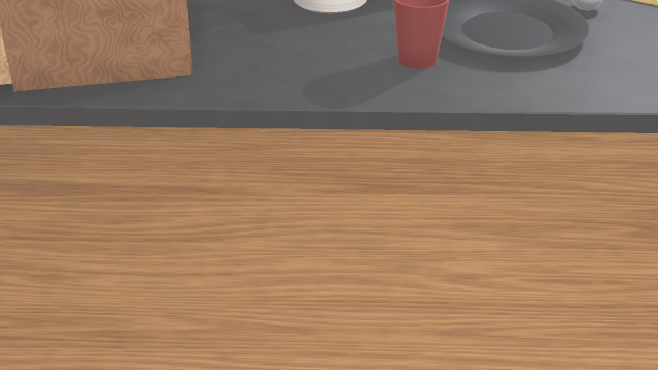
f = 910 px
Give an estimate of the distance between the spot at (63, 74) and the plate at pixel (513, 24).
0.66 metres
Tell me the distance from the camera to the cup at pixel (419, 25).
1.20 metres
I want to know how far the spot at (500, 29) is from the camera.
1.35 metres
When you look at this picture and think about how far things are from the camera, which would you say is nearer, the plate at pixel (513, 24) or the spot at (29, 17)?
the spot at (29, 17)
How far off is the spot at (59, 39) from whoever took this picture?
1.17 metres
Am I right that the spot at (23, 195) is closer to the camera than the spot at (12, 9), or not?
no
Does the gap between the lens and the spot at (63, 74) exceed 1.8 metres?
no
